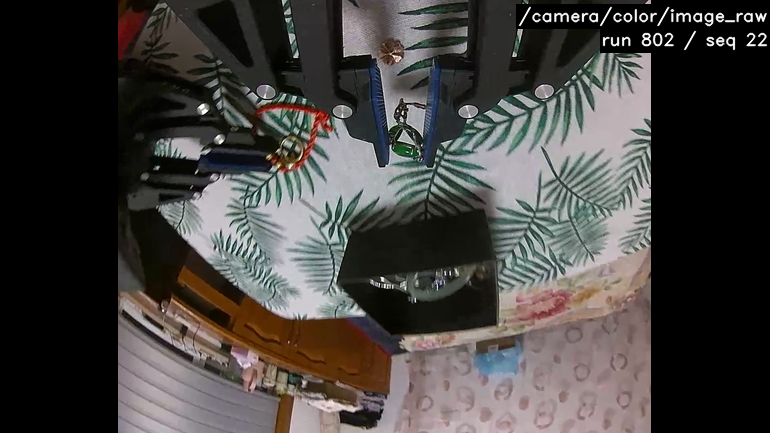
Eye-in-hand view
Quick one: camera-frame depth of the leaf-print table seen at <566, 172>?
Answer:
15.9 cm
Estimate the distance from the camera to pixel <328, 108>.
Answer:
7.8 cm
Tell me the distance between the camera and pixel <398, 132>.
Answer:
12.4 cm
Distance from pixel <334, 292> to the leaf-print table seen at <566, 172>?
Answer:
31.0 cm
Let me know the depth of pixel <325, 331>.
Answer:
154.7 cm
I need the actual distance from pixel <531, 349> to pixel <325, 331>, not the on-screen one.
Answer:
154.9 cm
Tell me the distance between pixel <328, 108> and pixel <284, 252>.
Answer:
23.6 cm
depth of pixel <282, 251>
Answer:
27.9 cm
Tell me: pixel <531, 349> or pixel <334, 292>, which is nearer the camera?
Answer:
pixel <334, 292>
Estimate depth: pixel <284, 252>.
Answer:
27.8 cm
